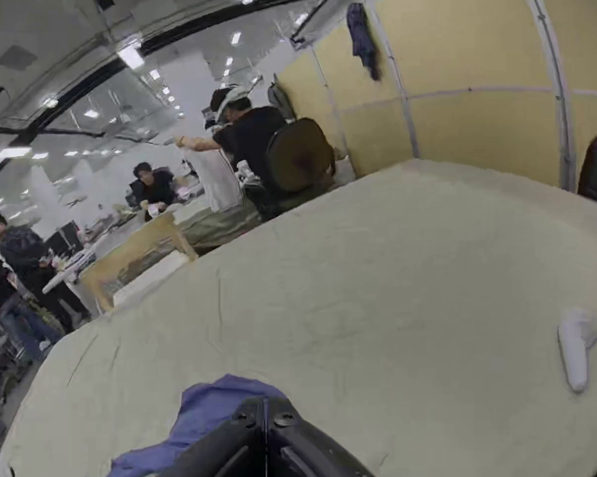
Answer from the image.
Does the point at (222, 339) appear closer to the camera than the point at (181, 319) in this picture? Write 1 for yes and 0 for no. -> 1
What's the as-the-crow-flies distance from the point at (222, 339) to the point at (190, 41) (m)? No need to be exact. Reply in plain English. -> I get 7.40 meters.
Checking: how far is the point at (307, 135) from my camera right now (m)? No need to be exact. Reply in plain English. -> About 1.54 meters.
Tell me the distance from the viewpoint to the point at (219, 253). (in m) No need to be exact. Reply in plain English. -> About 1.08 meters from the camera.
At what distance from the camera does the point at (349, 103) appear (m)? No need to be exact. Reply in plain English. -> Maybe 2.12 meters.
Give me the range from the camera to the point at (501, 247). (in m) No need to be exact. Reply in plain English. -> The camera is 0.50 meters from the point at (501, 247).
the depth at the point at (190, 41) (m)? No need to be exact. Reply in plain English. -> About 5.43 meters.
